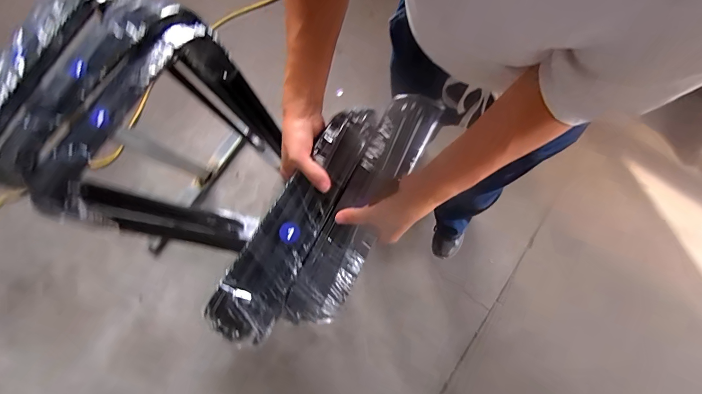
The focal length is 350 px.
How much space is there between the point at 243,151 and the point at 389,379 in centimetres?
100.0

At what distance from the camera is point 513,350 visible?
48.67 inches

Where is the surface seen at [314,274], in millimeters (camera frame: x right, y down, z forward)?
(-45, 95, 424)

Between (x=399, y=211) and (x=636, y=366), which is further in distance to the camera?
(x=636, y=366)

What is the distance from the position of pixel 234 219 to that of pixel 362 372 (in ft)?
2.314

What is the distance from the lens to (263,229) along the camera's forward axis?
427 millimetres

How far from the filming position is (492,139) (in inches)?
14.47

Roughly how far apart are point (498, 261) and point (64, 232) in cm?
184.6

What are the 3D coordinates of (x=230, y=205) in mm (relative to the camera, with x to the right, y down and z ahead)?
(-455, 33, 1305)

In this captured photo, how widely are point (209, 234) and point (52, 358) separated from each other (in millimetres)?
857

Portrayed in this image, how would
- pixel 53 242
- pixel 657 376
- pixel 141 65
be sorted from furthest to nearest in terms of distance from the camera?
1. pixel 53 242
2. pixel 657 376
3. pixel 141 65

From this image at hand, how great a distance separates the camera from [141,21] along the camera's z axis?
1.590 feet

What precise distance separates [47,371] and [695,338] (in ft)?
7.462

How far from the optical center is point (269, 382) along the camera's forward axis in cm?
117.1

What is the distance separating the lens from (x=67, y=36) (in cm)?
48.7

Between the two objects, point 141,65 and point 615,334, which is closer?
point 141,65

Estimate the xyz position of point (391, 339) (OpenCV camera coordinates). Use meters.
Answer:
(0.148, 0.522, 1.269)

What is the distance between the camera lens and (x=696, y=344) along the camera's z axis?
118.9 cm

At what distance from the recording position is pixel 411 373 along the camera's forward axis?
1.232 meters

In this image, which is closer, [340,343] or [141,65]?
[141,65]

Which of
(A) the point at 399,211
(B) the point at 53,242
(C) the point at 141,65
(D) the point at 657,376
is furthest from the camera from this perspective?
(B) the point at 53,242

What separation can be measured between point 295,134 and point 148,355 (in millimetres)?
1195

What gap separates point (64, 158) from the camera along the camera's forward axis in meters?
0.469
